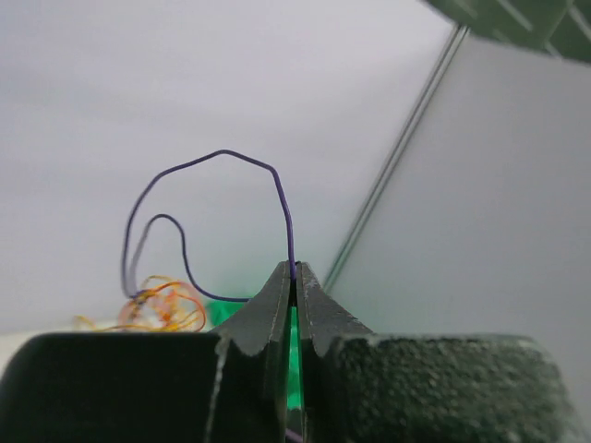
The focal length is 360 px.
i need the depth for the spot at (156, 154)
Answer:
703 mm
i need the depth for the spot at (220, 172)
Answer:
801 mm
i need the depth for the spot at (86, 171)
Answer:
654 mm
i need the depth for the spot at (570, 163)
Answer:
759 mm
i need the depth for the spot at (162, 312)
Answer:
913 mm
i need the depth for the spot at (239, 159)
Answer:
808 mm
